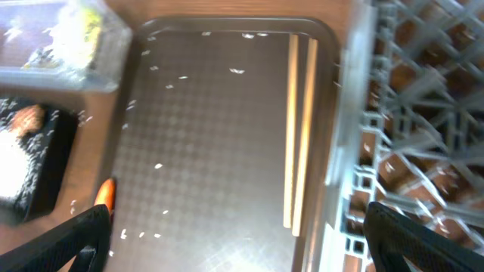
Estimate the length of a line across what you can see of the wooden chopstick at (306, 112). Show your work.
Actual size ≈ 23.8 cm
Opposite edges: (296, 236), (313, 39)
Size in pixels = √((313 - 296)² + (236 - 39)²) = 198 px
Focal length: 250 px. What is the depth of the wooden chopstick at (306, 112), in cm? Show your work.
Distance from the camera = focal length × actual size / size in pixels = 250 × 23.8 / 198 = 30.1 cm
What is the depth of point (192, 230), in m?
0.311
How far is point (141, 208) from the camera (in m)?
0.335
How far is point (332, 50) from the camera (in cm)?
29.7
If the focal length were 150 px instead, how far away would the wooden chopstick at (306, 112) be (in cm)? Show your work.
Distance from the camera = focal length × actual size / size in pixels = 150 × 23.8 / 198 = 18.0 cm
